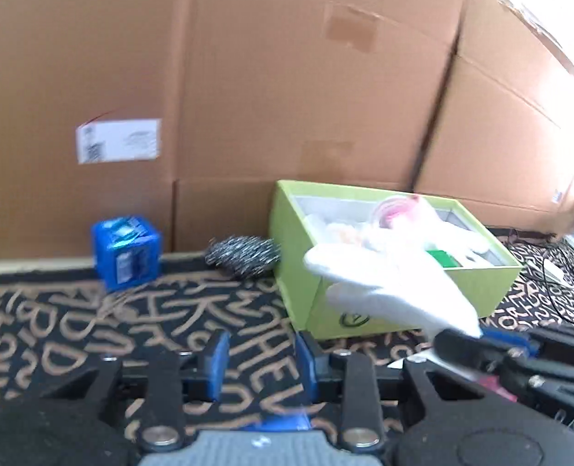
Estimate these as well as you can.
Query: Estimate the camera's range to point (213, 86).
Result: 30.9 cm or so.
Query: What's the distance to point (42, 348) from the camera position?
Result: Point (42, 348) sits about 22.5 cm away.
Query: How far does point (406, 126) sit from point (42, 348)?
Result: It comes to 49.3 cm.
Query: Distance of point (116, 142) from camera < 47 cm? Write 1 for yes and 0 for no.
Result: 1
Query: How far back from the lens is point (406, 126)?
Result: Maybe 43.5 cm.
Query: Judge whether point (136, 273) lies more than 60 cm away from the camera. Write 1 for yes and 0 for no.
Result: 0
